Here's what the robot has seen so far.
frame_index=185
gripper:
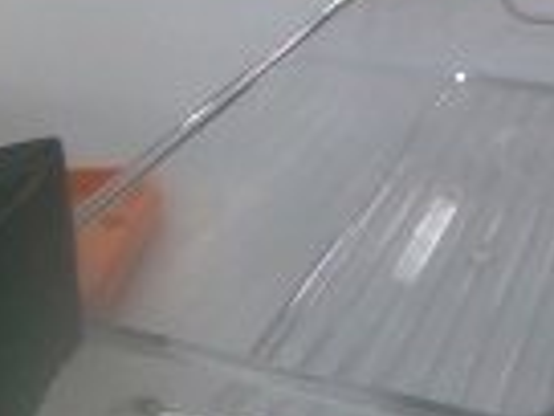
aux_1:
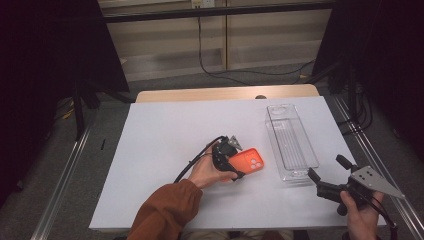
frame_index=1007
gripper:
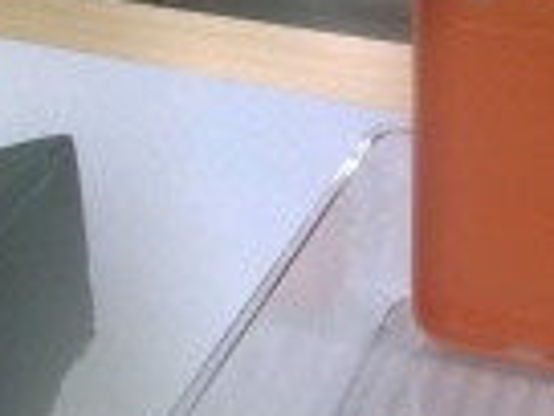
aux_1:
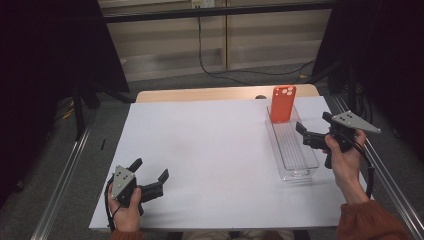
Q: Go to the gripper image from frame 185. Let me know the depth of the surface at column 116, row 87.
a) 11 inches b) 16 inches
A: b) 16 inches
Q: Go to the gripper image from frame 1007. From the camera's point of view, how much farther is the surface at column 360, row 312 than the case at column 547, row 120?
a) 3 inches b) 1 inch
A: a) 3 inches
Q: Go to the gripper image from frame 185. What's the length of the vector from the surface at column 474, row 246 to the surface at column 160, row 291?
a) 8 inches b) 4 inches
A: b) 4 inches
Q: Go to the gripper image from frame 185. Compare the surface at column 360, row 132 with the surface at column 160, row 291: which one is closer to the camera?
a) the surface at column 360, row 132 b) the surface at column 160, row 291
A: b) the surface at column 160, row 291
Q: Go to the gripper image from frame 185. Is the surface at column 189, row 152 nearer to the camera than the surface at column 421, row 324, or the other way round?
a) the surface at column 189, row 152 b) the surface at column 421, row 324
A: a) the surface at column 189, row 152
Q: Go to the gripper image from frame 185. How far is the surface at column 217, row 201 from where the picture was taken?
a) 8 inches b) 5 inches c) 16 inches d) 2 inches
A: a) 8 inches
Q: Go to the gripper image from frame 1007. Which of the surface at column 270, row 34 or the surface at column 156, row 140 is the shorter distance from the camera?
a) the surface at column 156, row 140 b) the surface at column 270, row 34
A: a) the surface at column 156, row 140
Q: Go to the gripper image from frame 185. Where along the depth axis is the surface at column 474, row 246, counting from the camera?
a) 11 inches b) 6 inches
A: a) 11 inches
